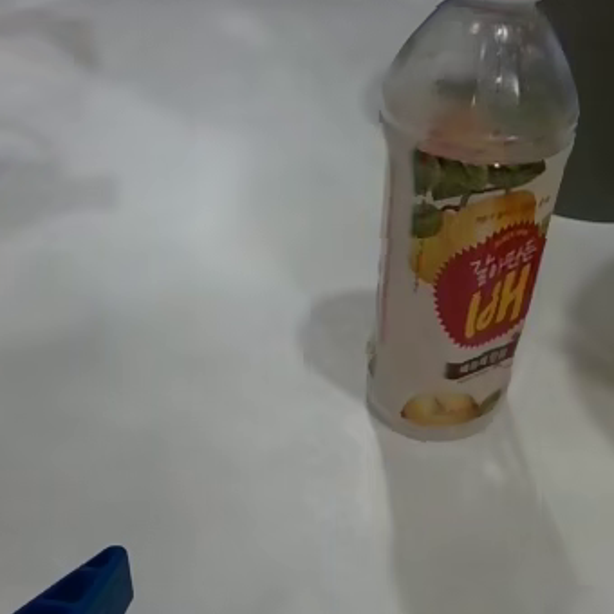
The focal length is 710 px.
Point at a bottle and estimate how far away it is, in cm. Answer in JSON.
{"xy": [479, 123], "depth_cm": 21.8}
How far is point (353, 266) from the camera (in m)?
0.411
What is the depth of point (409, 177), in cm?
23.8
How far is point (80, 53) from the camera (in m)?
0.594
